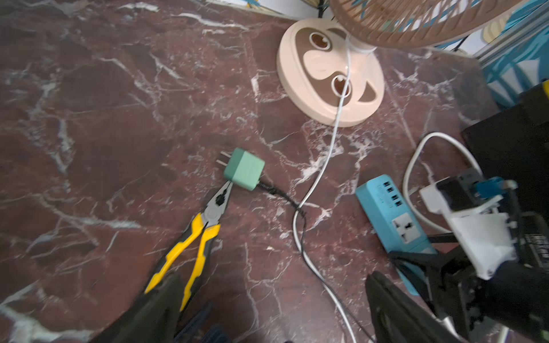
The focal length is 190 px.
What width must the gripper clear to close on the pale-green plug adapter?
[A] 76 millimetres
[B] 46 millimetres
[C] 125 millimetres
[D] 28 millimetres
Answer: [B]
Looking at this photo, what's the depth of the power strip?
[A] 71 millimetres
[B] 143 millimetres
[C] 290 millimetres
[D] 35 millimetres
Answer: [C]
